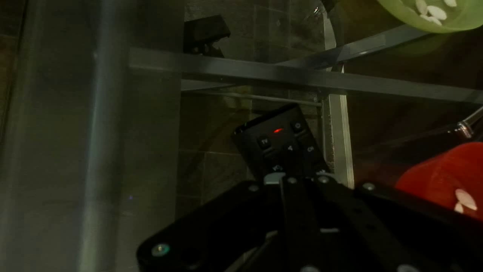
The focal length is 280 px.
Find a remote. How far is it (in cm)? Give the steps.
Position in the image: (277, 137)
Opposite edges: (248, 166), (312, 134)
Span in the image = √((312 − 248)² + (166 − 134)²) = 72 px
Actual span ≈ 4.8 cm
Depth = focal length × actual span / span in the image = 280 × 4.8 / 72 = 18.7 cm
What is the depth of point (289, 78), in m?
0.241
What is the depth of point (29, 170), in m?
0.166
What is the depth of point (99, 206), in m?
0.180
